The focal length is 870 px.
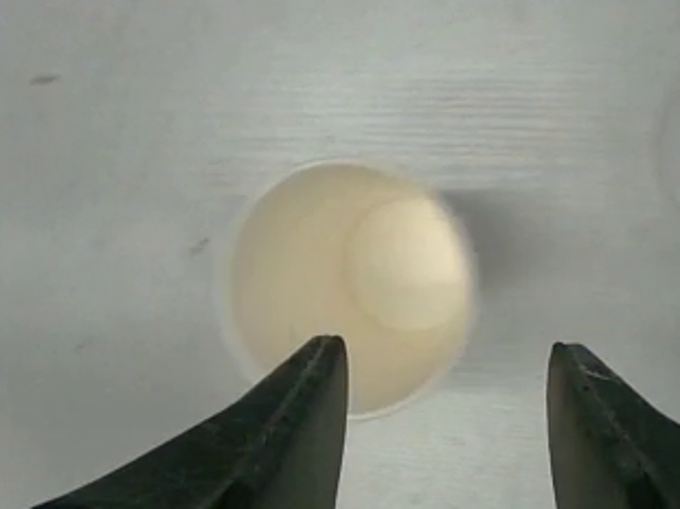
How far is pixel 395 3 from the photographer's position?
388 millimetres

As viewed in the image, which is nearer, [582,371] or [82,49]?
[582,371]

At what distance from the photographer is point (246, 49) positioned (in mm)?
411

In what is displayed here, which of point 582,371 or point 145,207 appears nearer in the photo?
point 582,371

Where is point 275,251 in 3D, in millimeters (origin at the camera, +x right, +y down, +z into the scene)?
(-23, -1, 328)

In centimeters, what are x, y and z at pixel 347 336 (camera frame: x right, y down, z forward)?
(0.4, 3.7, 39.7)

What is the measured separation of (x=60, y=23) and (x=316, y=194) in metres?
0.194

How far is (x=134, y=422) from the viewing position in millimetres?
441

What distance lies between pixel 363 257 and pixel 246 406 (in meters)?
0.290

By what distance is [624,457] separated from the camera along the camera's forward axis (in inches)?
3.49

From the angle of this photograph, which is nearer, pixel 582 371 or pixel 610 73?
pixel 582 371

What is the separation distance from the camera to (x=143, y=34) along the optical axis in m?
0.425

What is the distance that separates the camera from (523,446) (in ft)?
1.263

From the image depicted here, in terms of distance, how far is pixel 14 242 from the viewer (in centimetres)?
45.4

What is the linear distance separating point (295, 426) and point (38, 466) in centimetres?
39.3

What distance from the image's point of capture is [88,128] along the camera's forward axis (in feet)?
1.434

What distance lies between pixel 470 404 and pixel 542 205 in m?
0.097

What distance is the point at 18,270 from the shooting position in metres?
0.454

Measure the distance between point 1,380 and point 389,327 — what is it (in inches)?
8.04

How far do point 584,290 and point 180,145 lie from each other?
0.201 metres

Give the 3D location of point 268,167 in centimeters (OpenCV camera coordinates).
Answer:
(-3.2, -4.0, 41.2)
